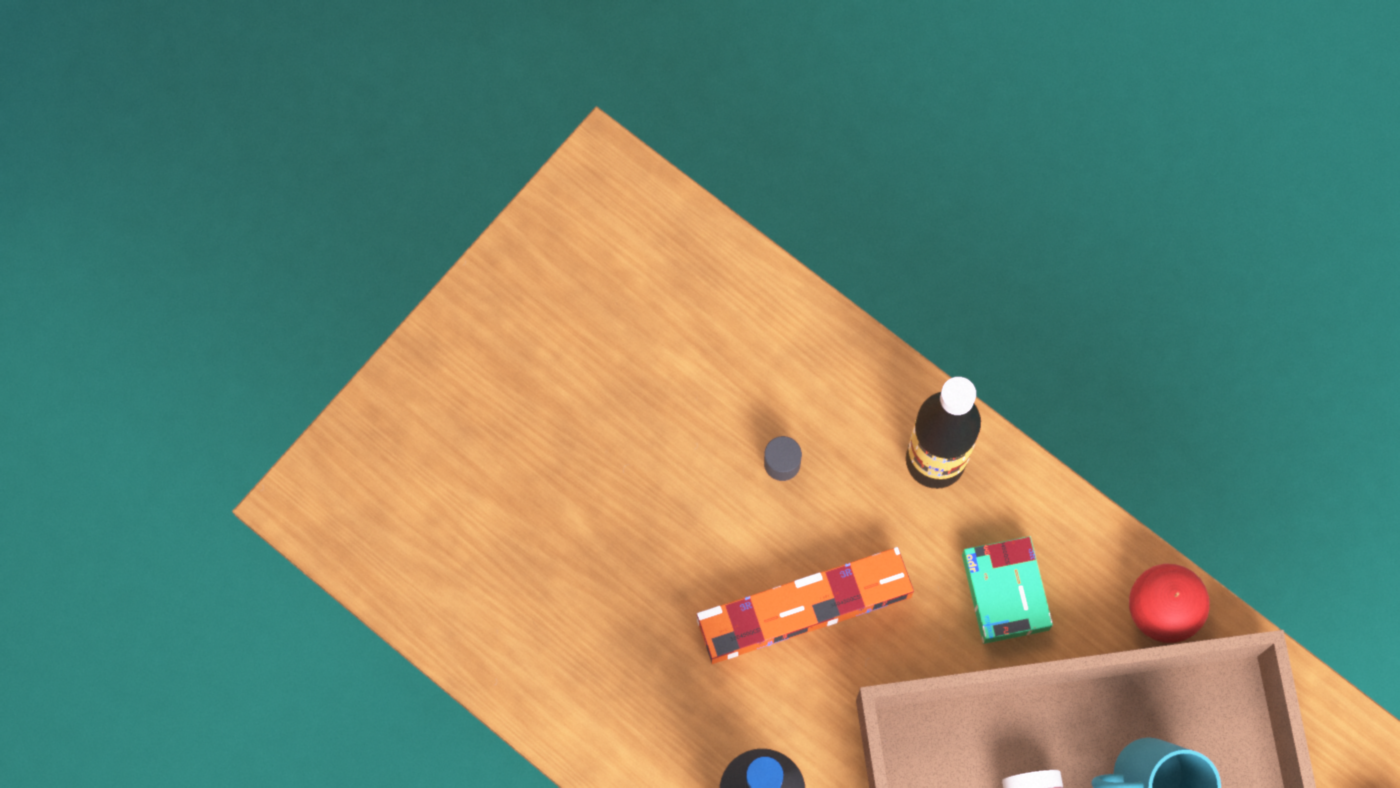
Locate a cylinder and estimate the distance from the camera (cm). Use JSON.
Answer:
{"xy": [782, 458], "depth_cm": 229.7}

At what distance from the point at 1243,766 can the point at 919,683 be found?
327mm

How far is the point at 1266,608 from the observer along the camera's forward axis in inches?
119.17

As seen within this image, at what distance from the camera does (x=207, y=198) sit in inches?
125.81

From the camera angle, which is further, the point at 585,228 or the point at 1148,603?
the point at 585,228

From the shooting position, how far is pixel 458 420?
92.45 inches

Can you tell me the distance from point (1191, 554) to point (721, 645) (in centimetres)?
101.0

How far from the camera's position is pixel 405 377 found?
2361mm

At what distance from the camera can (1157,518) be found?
3061 millimetres

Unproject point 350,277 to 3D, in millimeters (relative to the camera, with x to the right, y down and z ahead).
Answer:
(-468, -156, 3162)

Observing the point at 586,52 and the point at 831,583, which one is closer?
the point at 831,583

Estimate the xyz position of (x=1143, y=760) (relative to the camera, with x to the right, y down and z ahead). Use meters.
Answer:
(0.406, 0.335, 2.160)

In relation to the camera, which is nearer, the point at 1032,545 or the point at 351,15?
the point at 1032,545

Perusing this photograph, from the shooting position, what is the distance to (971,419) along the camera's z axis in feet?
7.116

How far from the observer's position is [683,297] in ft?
7.819

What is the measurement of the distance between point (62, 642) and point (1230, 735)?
5.028 ft

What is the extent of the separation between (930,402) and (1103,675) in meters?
0.320

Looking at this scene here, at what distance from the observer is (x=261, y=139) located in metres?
3.219
